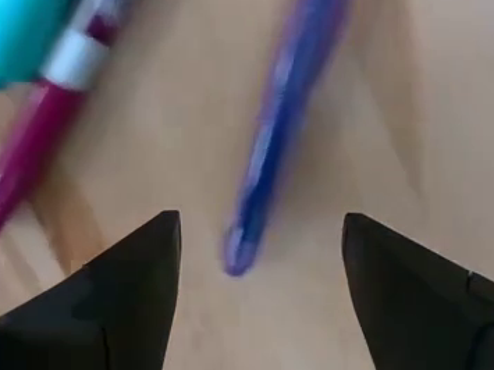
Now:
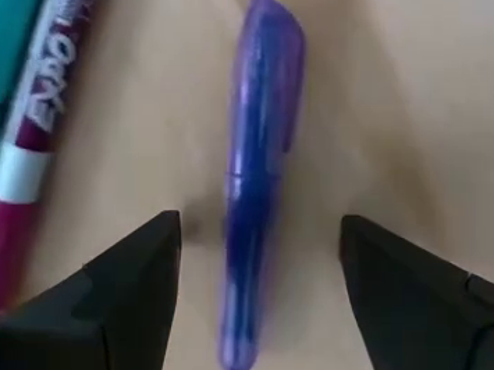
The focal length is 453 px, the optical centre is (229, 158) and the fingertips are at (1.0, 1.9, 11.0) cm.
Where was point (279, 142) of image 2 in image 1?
[312, 77]
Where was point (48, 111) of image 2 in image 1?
[122, 9]
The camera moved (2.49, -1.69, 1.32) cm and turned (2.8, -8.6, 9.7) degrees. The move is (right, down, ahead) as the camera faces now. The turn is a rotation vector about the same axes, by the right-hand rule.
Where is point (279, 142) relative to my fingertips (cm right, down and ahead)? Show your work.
In image 1: (312, 77)
Lens distortion: small
Corrected for the turn = (312, 77) rotated by (-2.8, 8.6, -9.7) degrees = (370, 78)
Parallax in x = 370 - 279 = 91 px
Pixels from centre = 370 - 229 = 141 px
Depth = (focal length * move right - pixels from centre * move ahead) / parallax = (453 * 2.49 - 141 * 1.32) / 91 = (1127.97 - 186.12) / 91 = 941.85 / 91 = 10.3 cm
Right of the camera = (x - centre x) * depth / focal length = (279 - 229) * 10.3 / 453 = 1.1 cm
Down from the camera = (y - centre y) * depth / focal length = (142 - 158) * 10.3 / 453 = -0.4 cm
From the fingertips = (right, down, depth) - fingertips = (1.1, -0.4, 10.3) - (1.0, 1.9, 11.0) = (0.1, -2.3, -0.7) cm
Between the fingers? no
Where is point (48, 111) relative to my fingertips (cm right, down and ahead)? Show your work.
In image 1: (122, 9)
Lens distortion: small
Corrected for the turn = (122, 9) rotated by (-2.8, 8.6, -9.7) degrees = (172, 50)
Parallax in x = 172 - 48 = 124 px
Pixels from centre = 172 - 229 = -57 px
Depth = (focal length * move right - pixels from centre * move ahead) / parallax = (453 * 2.49 - (-57) * 1.32) / 124 = (1127.97 - (-75.24)) / 124 = 1203.21 / 124 = 9.7 cm
Right of the camera = (x - centre x) * depth / focal length = (48 - 229) * 9.7 / 453 = -3.9 cm
Down from the camera = (y - centre y) * depth / focal length = (111 - 158) * 9.7 / 453 = -1.0 cm
From the fingertips = (right, down, depth) - fingertips = (-3.9, -1.0, 9.7) - (1.0, 1.9, 11.0) = (-4.9, -2.9, -1.3) cm
Between the fingers? no
